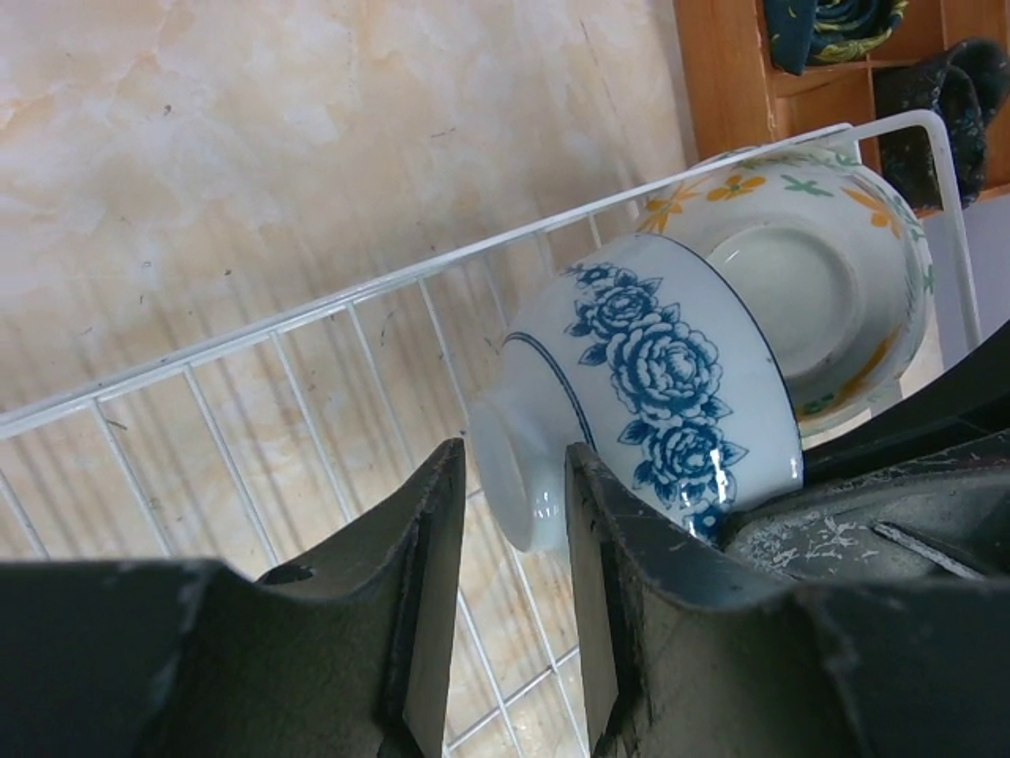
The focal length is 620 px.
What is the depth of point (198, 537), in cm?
22.5
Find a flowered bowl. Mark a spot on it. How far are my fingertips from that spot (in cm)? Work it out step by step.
Where the fingertips would meet: pixel (516, 459), depth ~ 14.9 cm
Flowered bowl: pixel (639, 362), depth ~ 14.7 cm
Ahead = object depth - fingertip depth = 14.7 - 14.9 = -0.2 cm
Right of the fingertips ~ 2.9 cm
Down from the fingertips ~ -2.3 cm
Distance = sqrt(ahead**2 + right**2 + down**2) = sqrt((-0.2)**2 + 2.9**2 + (-2.3)**2) = 3.7 cm
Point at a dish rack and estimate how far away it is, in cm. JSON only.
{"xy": [71, 458], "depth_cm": 20.5}
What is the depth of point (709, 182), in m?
0.219
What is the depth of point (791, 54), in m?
0.284
